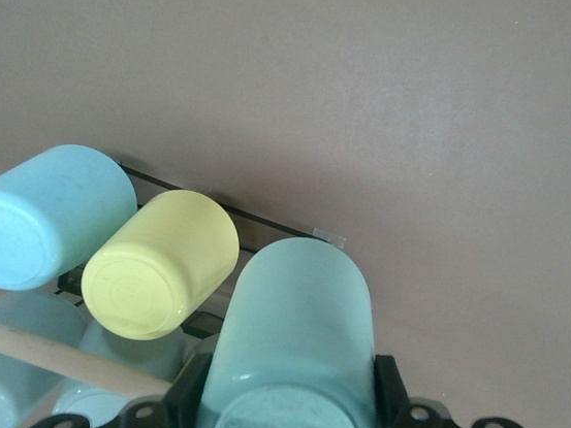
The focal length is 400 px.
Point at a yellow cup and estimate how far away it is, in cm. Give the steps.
Pixel: (173, 252)
Edge pixels: (102, 324), (220, 206)
Apparent size = sqrt((220 - 102)^2 + (324 - 206)^2) = 167 px
Physical size ≈ 9.3 cm
Distance from the camera = focal length * physical size / apparent size = 400 * 9.3 / 167 = 22.3 cm
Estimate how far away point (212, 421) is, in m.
0.12
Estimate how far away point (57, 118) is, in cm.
34.6
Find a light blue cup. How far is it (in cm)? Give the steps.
Pixel: (57, 206)
Edge pixels: (21, 163), (77, 264)
Apparent size = sqrt((77 - 21)^2 + (264 - 163)^2) = 115 px
Physical size ≈ 6.6 cm
Distance from the camera = focal length * physical size / apparent size = 400 * 6.6 / 115 = 23.0 cm
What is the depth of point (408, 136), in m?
0.34
